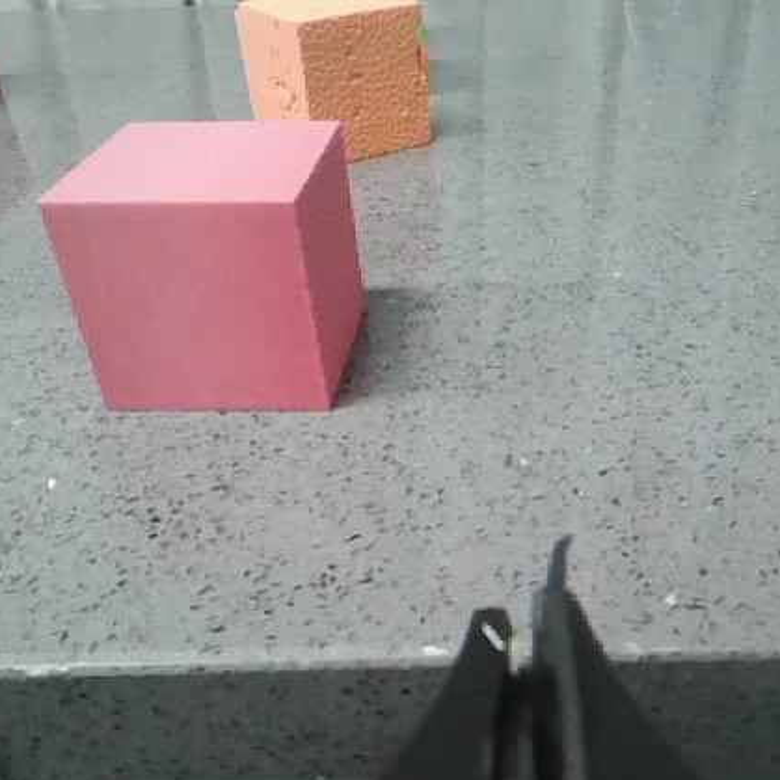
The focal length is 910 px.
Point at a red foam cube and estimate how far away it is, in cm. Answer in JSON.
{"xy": [201, 233], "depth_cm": 22.1}
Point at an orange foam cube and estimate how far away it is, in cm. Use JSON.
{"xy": [324, 60], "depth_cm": 38.1}
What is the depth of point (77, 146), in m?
0.438
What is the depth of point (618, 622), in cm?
18.5
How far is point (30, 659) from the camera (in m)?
0.181
